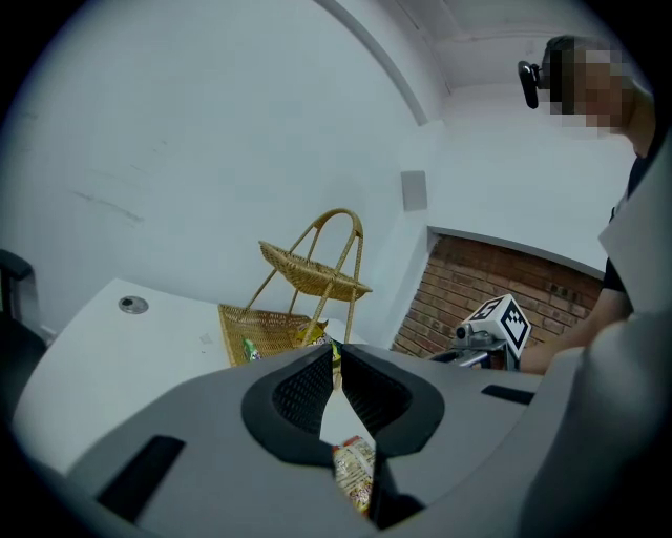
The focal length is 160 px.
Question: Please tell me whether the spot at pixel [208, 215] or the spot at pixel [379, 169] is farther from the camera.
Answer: spot at pixel [379, 169]

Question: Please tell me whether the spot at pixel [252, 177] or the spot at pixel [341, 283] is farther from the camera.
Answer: spot at pixel [252, 177]

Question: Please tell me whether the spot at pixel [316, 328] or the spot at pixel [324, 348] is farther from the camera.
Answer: spot at pixel [316, 328]

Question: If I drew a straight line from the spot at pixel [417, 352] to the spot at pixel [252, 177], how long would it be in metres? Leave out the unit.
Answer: 1.112

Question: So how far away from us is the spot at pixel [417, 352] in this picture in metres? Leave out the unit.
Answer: 0.801

